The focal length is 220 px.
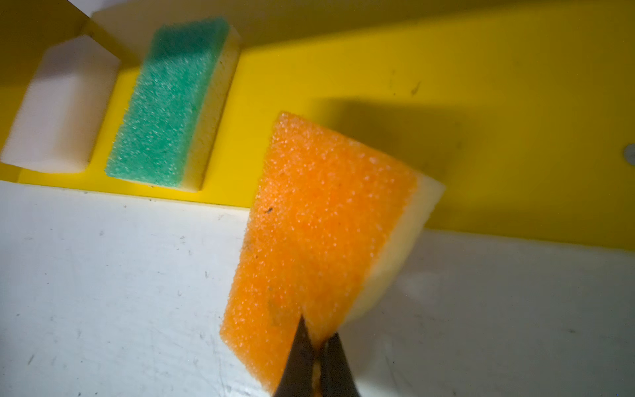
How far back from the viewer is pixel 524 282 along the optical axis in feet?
0.326

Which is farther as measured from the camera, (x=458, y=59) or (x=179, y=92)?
(x=179, y=92)

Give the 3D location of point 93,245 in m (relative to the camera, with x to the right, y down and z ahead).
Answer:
(-0.190, 0.040, 0.190)

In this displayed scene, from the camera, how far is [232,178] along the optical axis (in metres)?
0.146

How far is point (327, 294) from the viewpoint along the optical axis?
0.080 metres

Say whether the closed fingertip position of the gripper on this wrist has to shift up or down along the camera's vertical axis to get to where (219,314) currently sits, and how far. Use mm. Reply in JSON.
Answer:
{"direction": "down", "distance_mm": 20}

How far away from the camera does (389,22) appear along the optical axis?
0.441ft

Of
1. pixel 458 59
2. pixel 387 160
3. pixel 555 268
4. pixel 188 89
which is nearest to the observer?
pixel 387 160

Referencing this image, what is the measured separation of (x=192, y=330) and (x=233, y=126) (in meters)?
0.129

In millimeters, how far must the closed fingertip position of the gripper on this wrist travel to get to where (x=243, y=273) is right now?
38

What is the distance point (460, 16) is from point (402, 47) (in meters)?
0.034

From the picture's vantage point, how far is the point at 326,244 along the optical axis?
8.2cm

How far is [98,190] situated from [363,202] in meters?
0.228

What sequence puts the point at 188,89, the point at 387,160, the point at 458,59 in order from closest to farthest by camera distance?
the point at 387,160 → the point at 458,59 → the point at 188,89

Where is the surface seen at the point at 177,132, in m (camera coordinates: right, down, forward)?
(-0.089, -0.037, 0.142)

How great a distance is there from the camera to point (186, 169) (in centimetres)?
14.2

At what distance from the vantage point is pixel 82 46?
0.194m

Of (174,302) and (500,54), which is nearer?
(500,54)

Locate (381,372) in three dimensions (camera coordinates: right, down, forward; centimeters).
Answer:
(3.1, 8.0, 10.8)

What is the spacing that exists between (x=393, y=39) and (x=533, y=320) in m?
0.149

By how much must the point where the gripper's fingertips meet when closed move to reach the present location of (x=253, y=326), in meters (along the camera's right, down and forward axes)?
(-0.027, 0.003, 0.003)

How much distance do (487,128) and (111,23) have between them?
370mm

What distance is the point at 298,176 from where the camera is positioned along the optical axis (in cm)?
9.2

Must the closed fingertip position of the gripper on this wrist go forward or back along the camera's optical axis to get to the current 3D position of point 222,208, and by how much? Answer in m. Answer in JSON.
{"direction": "forward", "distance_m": 0.063}

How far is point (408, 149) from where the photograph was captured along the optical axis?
11.6cm

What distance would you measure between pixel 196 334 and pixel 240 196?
0.286 ft

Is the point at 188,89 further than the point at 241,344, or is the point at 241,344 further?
the point at 188,89
